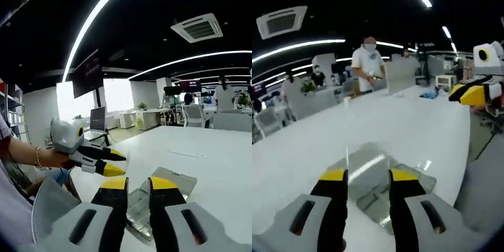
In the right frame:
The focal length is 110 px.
How far is the white table @ (308, 152) from where the picture was taken? Tell me briefly.
Answer: 17.5 inches.
Depth check: which is nearer the camera, the spot at pixel (405, 181) or the spot at pixel (325, 105)? Tell me briefly.
Answer: It looks like the spot at pixel (405, 181) is nearer.
Can you measure the spot at pixel (441, 129) to the white table @ (308, 152)? Tell me briefly.
Answer: It comes to 25.4 inches.
Pick the farther one: the spot at pixel (441, 129) or the spot at pixel (369, 60). Tell me briefly.
Answer: That would be the spot at pixel (369, 60).
Say the depth of the spot at pixel (394, 83). Tell me briefly.
Answer: That's 47.4 inches.
In the actual world, the spot at pixel (394, 83) is how far from the spot at pixel (283, 62)? Tell me briefly.
Answer: The distance is about 236.1 inches.
If I'm looking through this camera, how far away is the spot at pixel (284, 56)? Tell me briefly.
Answer: Somewhere near 123.2 inches.
